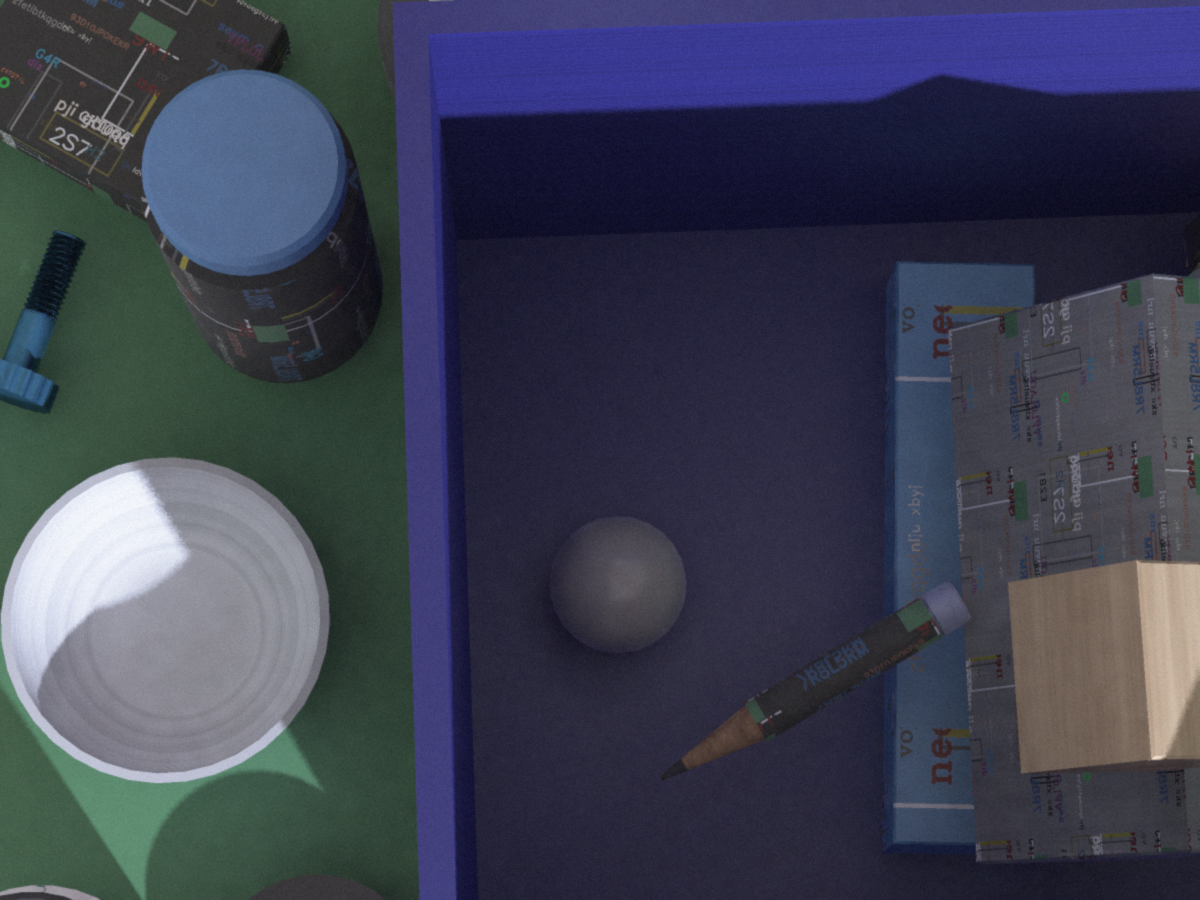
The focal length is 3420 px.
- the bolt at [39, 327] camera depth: 1.095 m.
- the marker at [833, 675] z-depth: 1.016 m.
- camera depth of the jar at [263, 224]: 0.964 m.
